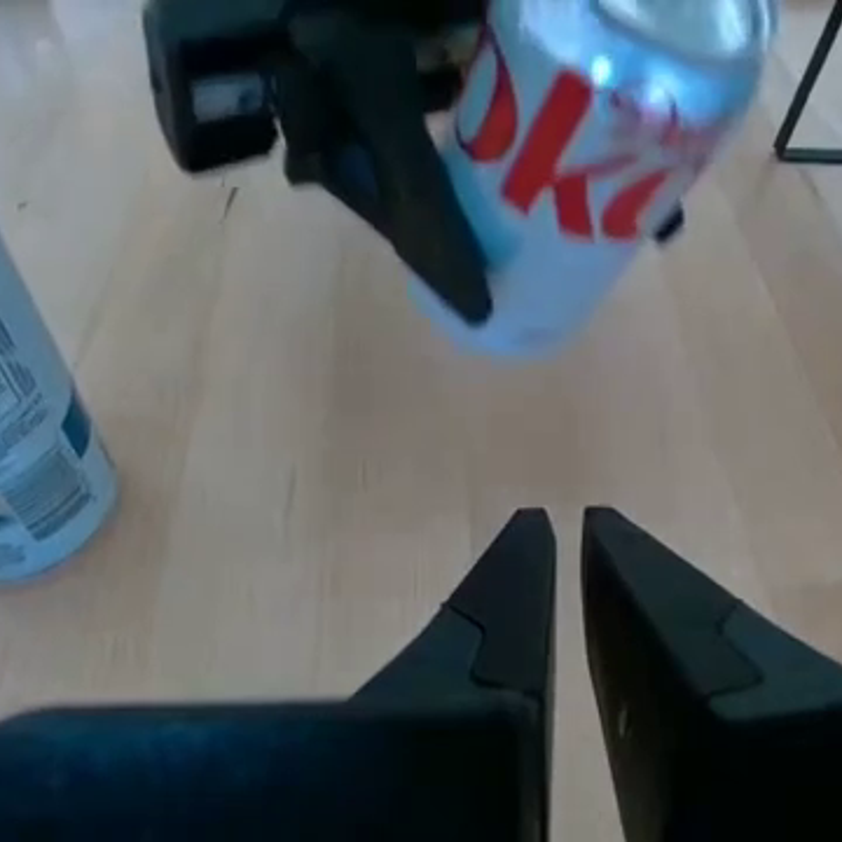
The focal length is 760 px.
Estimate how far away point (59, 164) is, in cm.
35.5
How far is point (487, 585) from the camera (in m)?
0.079
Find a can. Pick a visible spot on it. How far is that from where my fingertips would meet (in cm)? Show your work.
Where the fingertips would meet: pixel (563, 552), depth ≈ 10.9 cm
Can: pixel (609, 92), depth ≈ 13.3 cm
Forward = object depth - fingertip depth = 13.3 - 10.9 = 2.4 cm
Right of the fingertips ≈ 1.1 cm
Down from the fingertips ≈ -7.7 cm
Straight-line distance = √(forward² + right² + down²) = √(2.4² + 1.1² + (-7.7)²) = 8.1 cm
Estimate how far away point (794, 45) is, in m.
0.502
